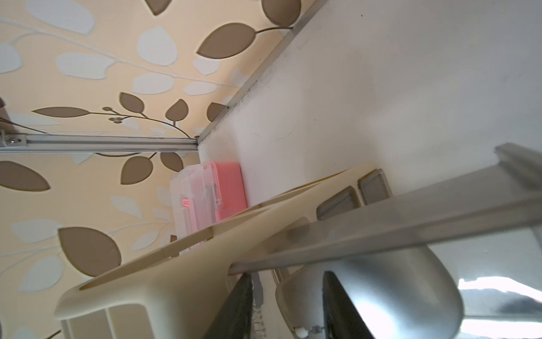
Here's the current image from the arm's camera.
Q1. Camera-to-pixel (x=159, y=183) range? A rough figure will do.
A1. ~677 mm.

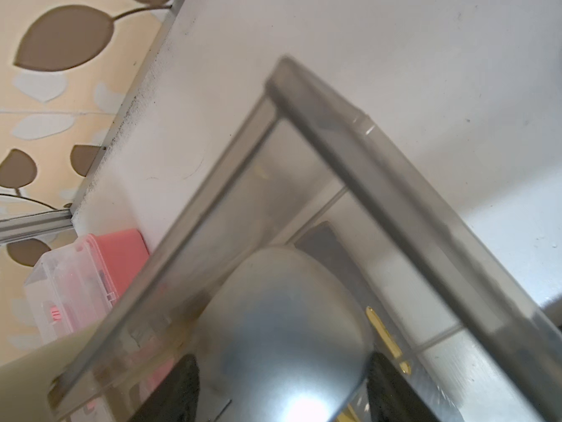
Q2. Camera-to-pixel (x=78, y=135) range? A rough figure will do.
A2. ~428 mm.

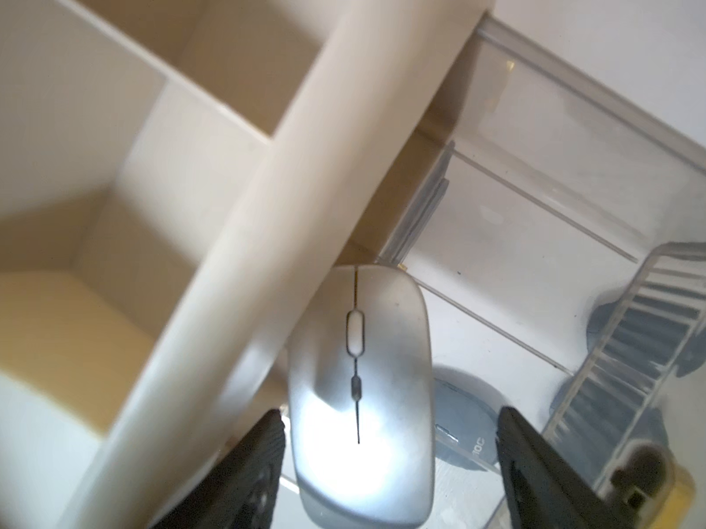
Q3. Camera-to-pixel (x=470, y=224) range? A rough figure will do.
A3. ~273 mm.

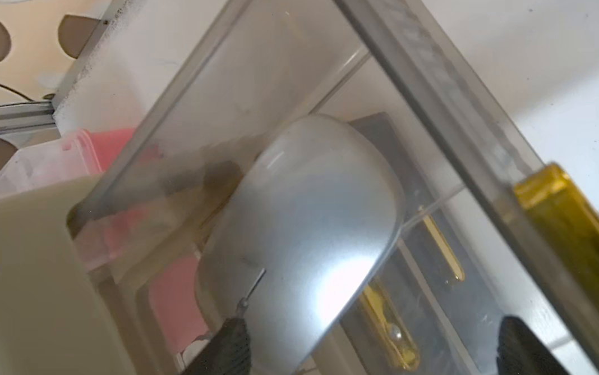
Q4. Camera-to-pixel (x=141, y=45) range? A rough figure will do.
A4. ~473 mm.

